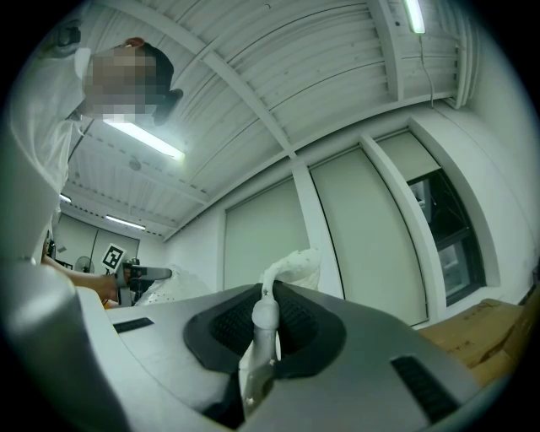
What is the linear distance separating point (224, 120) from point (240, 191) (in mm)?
1168

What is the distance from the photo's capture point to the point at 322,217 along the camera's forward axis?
1.298m

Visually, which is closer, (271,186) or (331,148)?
(331,148)

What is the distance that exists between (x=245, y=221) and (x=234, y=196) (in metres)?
0.580

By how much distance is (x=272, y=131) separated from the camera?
1368 mm

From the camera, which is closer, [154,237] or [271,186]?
[271,186]

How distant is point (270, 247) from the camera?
1591 millimetres

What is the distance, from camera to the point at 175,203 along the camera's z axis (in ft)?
8.659

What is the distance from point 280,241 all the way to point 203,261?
5.216 feet

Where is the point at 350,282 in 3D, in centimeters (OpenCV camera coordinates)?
(69.7, 58.2, 97.6)

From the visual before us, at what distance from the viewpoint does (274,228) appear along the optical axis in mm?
1664

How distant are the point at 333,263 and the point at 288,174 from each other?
4.292 ft

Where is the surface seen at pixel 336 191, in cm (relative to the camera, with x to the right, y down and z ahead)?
(71.3, -29.4, 134.1)

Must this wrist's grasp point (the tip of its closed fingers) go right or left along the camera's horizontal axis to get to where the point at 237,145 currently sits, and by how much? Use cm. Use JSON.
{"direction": "left", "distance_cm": 49.0}

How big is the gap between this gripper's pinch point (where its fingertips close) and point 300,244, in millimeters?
1346

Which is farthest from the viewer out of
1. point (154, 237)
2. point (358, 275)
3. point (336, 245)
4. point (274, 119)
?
point (154, 237)

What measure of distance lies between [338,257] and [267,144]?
1666 millimetres

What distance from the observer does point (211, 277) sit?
189.9 centimetres

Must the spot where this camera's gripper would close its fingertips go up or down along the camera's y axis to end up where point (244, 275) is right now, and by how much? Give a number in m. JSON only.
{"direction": "down", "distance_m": 0.750}

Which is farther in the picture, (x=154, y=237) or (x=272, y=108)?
(x=154, y=237)

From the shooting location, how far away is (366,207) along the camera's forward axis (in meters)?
1.111

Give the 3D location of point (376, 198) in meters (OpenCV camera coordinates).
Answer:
(1.042, -0.186, 1.075)

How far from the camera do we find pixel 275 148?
172.8 cm

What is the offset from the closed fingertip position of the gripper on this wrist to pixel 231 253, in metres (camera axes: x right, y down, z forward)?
(-0.647, 0.526, 1.849)

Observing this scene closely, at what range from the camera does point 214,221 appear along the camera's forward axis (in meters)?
2.371

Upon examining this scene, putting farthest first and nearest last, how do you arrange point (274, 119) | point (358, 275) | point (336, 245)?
point (274, 119), point (336, 245), point (358, 275)

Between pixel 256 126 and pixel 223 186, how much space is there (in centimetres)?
131.5
